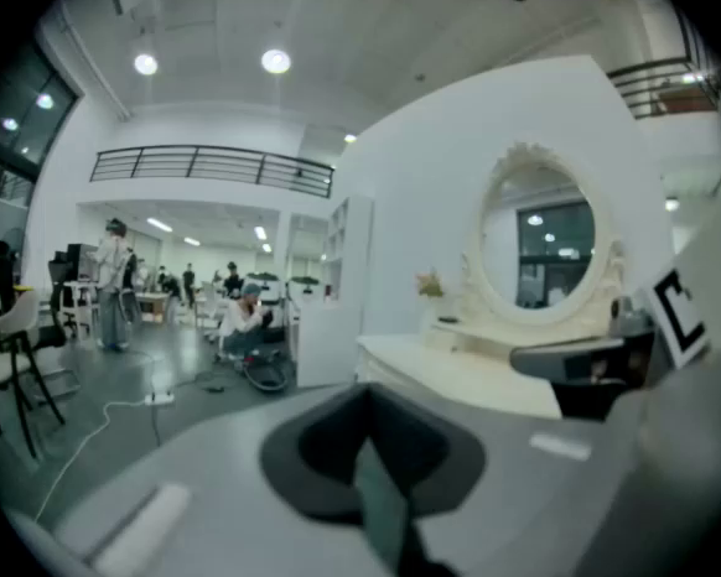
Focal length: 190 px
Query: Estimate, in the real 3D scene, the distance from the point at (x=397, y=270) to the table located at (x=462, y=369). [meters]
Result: 0.92m
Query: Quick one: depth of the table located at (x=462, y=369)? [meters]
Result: 0.46m
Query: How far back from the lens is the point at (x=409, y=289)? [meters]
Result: 1.16m
